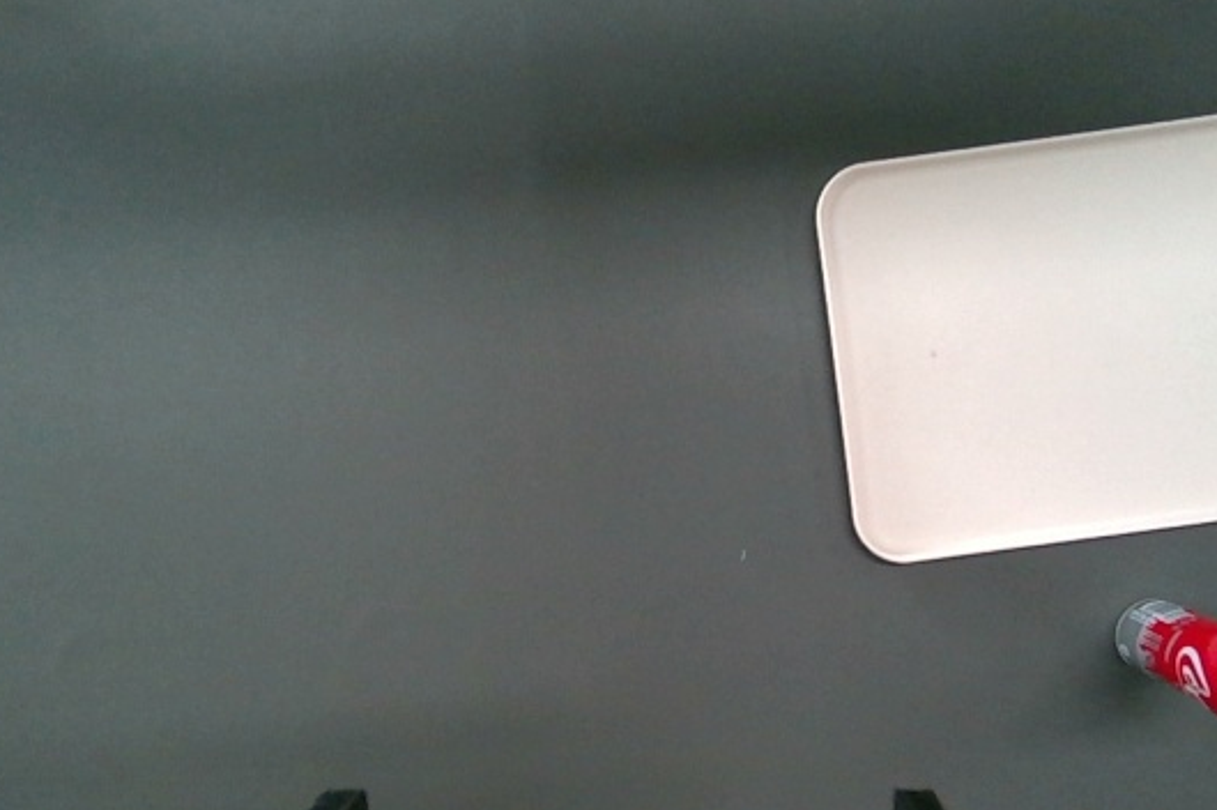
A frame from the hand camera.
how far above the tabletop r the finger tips 17.8 in
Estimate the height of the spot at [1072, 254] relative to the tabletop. 0.0 in
